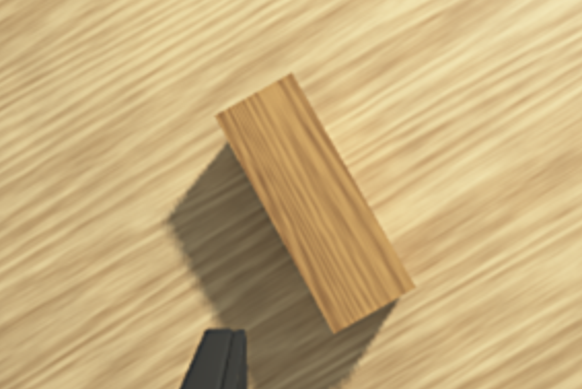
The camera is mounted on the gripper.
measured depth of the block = 0.339m
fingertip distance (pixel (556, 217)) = 0.304m
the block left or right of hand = left
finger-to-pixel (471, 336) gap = 0.281m
